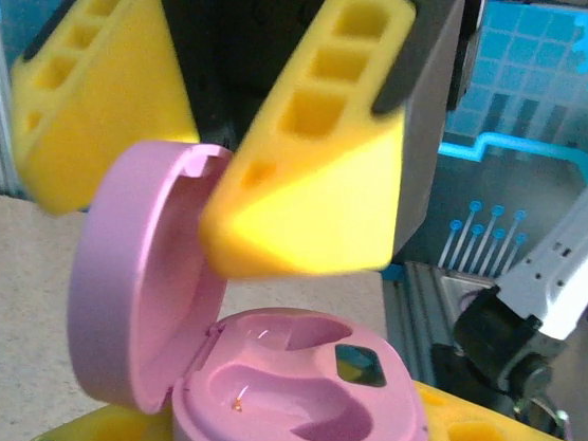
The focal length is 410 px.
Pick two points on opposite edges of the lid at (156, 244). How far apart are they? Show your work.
Physical span ≈ 3.9 cm
Edges: (121, 404), (179, 143)
Span in the image = √((179 − 121)² + (404 − 143)²) = 267 px
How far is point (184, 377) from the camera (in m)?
0.069
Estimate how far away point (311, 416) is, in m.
0.069
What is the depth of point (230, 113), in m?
0.143
